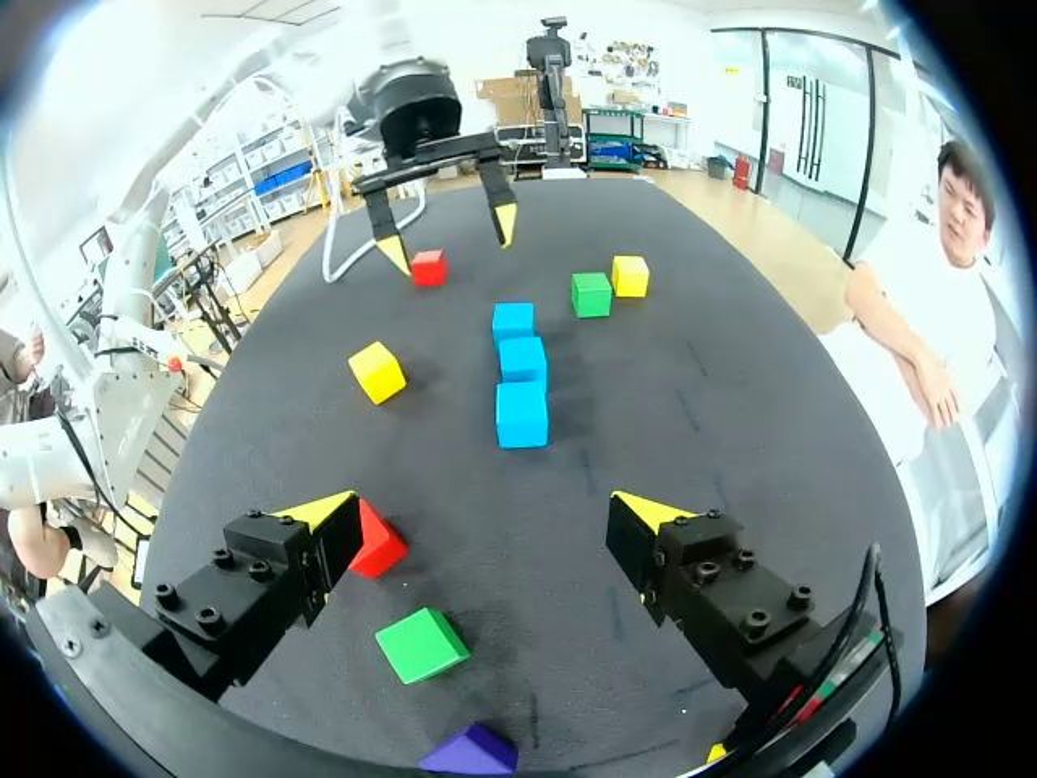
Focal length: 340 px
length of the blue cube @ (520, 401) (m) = 0.041
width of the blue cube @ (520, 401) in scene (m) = 0.029
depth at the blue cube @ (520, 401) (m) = 0.203
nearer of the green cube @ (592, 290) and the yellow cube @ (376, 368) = yellow cube
